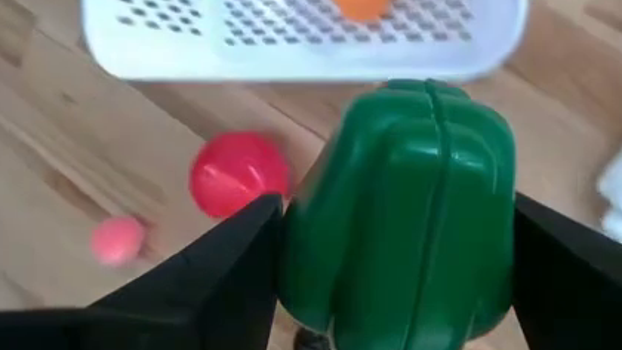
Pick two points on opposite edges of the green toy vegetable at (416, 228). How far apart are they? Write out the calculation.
True size ~ 4.3 cm
Endpoints: (283, 225), (512, 231)
Size in pixels = sqrt((512 - 283)**2 + (231 - 225)**2) = 229 px
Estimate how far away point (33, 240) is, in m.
0.358
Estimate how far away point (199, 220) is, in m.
0.313
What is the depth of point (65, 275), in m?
0.351
